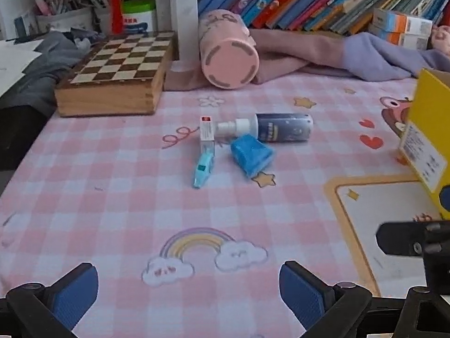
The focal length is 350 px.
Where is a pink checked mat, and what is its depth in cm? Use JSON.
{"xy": [118, 197], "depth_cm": 35.1}
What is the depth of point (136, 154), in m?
0.409
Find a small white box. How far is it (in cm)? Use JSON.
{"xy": [207, 130], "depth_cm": 38.6}
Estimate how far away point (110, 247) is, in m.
0.301
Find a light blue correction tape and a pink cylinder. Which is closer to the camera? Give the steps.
Light blue correction tape: at (203, 169), depth ≈ 36.0 cm
Pink cylinder: at (227, 52), depth ≈ 48.5 cm
Depths: 36.0 < 48.5
Answer: light blue correction tape
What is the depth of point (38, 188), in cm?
36.7
